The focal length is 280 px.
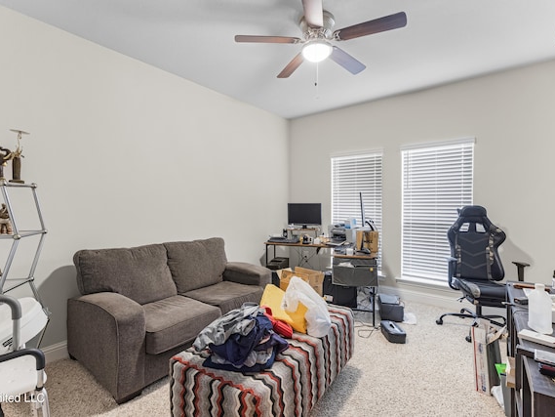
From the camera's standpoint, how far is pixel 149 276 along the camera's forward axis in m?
2.57

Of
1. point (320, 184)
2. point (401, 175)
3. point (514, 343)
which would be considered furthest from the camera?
point (320, 184)

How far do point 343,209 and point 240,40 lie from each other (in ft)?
10.1

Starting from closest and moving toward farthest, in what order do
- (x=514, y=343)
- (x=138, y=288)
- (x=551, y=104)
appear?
(x=514, y=343) < (x=138, y=288) < (x=551, y=104)

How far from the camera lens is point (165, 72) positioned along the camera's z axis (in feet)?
10.3

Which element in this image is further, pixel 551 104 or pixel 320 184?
pixel 320 184

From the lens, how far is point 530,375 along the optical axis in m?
1.09

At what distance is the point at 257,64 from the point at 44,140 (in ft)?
6.88

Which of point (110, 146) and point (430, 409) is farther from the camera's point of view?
point (110, 146)

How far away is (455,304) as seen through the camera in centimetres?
355

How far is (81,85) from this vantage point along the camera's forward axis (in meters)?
2.51

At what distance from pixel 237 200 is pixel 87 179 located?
1.93 metres

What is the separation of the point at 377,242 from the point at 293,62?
2.29 metres

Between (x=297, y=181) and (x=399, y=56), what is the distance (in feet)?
8.26

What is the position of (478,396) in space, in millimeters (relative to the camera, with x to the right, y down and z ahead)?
(1384, 1292, 1968)

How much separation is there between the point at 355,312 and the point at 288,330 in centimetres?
198

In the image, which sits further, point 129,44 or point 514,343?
point 129,44

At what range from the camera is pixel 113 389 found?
1835mm

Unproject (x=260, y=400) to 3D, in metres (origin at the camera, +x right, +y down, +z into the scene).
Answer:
(-0.08, 0.88, 1.28)

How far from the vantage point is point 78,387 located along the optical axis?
6.57 feet

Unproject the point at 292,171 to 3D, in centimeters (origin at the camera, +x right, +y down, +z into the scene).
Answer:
(26, -66, 502)

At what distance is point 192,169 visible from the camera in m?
3.48

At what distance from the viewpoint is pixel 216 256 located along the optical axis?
3308 millimetres
